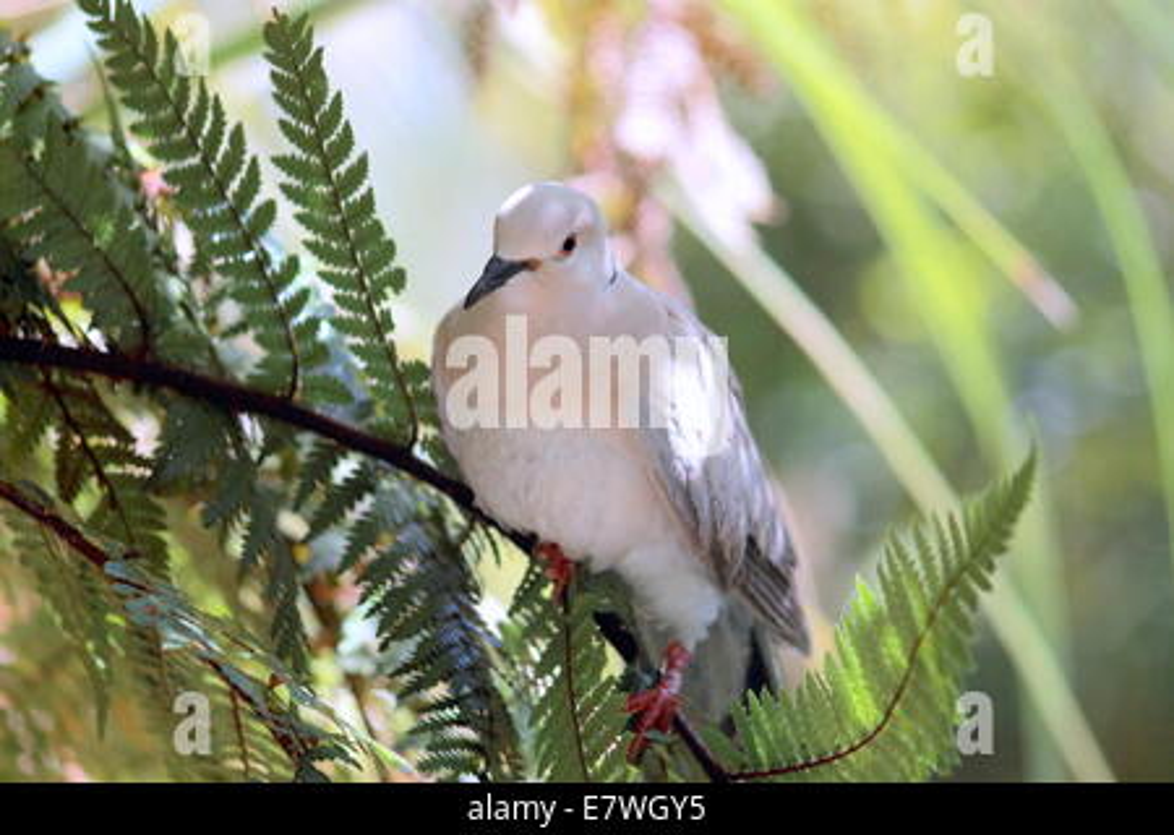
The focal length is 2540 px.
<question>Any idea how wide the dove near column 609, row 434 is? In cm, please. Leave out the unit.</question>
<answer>9.5</answer>
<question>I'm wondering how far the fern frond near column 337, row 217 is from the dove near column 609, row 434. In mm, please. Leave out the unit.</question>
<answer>136</answer>
